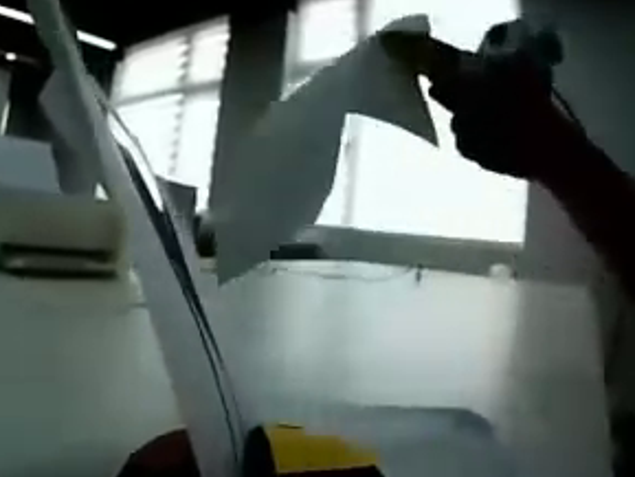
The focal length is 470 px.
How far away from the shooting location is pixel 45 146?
1.004m

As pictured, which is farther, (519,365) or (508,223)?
(508,223)

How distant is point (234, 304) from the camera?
707mm

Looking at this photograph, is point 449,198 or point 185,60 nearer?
point 449,198

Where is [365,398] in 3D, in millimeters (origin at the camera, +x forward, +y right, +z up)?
(345, 40, -124)

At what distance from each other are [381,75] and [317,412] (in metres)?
0.274

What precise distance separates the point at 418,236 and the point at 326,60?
1.396 m

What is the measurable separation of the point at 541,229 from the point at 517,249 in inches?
6.80

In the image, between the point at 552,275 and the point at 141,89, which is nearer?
the point at 552,275

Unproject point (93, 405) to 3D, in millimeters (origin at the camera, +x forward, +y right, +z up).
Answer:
(249, -134, -106)

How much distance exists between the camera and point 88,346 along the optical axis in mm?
366

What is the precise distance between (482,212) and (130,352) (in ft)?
7.873

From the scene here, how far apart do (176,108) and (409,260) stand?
8.275 ft

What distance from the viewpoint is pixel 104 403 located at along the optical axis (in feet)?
0.841

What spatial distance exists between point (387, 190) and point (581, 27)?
5.174 feet

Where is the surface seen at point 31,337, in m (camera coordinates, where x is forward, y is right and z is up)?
(0.352, -0.251, -0.094)

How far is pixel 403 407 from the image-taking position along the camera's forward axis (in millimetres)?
330

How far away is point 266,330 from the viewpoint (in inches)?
21.83

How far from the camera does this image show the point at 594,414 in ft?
1.019

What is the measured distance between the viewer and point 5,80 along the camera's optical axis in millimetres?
4644

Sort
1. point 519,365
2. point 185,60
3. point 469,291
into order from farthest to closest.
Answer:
point 185,60 > point 469,291 > point 519,365

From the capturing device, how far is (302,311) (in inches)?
28.39

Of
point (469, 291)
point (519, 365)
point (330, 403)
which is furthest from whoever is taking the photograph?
point (469, 291)
